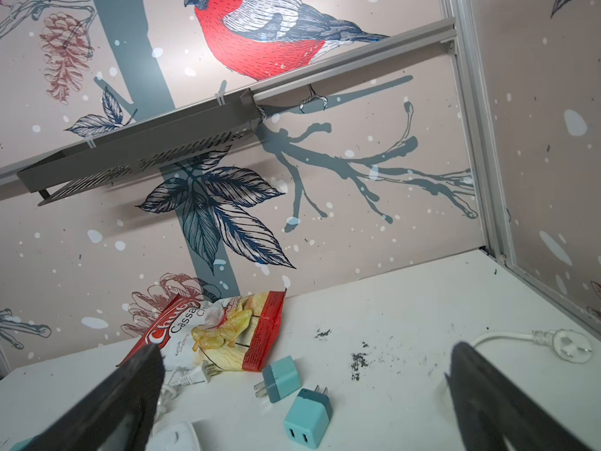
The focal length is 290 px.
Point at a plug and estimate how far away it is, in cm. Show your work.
Pixel: (311, 411)
Edges: (292, 406), (329, 423)
Apparent span = sqrt((329 - 292)^2 + (423 - 406)^2) = 41 px
Actual span ≈ 4.5 cm
Depth = focal length * actual span / apparent span = 290 * 4.5 / 41 = 31.8 cm
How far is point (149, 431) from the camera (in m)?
0.09
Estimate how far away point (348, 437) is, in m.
0.32
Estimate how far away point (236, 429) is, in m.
0.37
